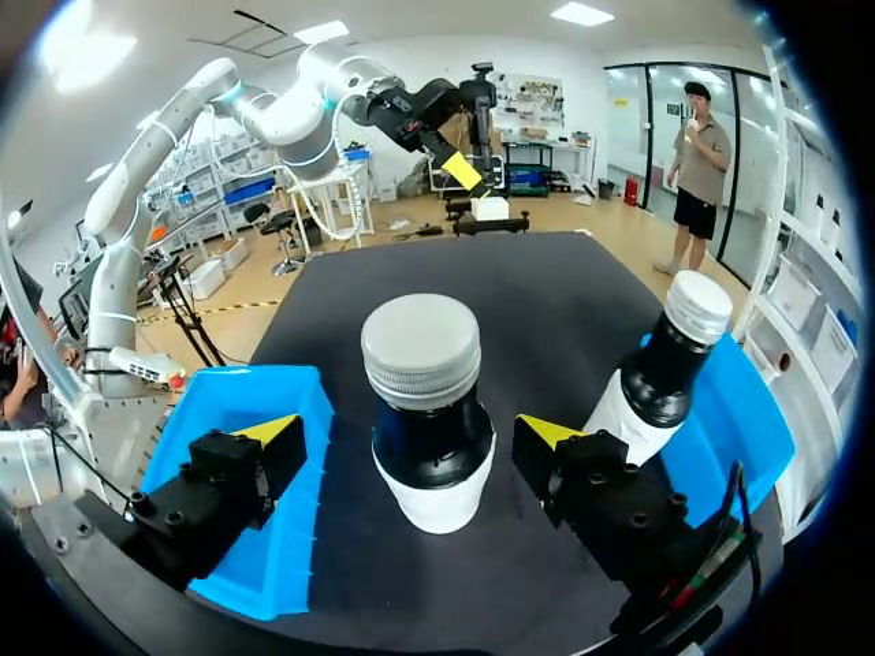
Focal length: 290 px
Query: Where is the bottle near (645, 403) located with respect to the camera? Answer as x, y, z in cm, with axes x right, y down, z forward.
Result: (12.6, 4.7, 12.2)
